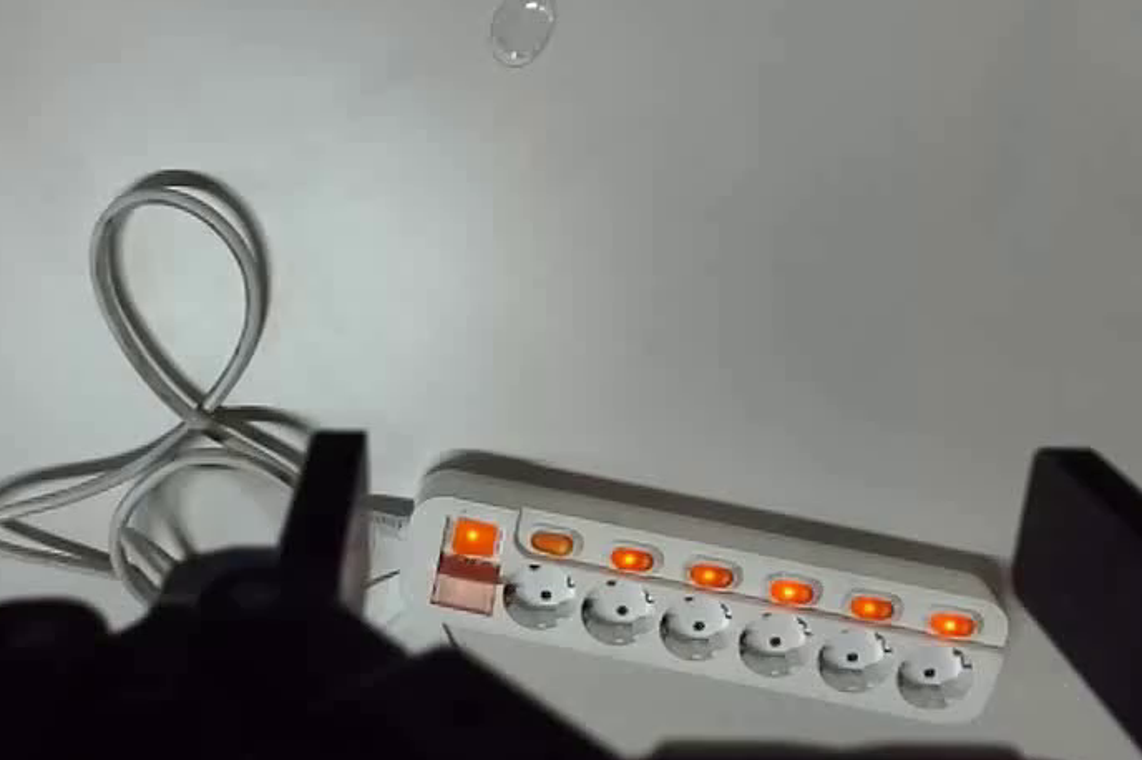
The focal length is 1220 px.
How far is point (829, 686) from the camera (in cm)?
64.7
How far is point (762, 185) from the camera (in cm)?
59.5
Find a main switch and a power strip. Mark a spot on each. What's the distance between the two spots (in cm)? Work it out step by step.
Main switch: at (475, 540), depth ~ 63.4 cm
Power strip: at (741, 609), depth ~ 63.6 cm
Difference across the image ~ 14.3 cm
Depth difference = 63.6 - 63.4 = 0.2 cm
Total distance = sqrt(difference across the image**2 + depth difference**2) = sqrt(14.3**2 + 0.2**2) = 14.3 cm
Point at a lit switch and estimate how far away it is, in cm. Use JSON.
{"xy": [633, 558], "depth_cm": 63.1}
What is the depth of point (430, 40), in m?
0.582
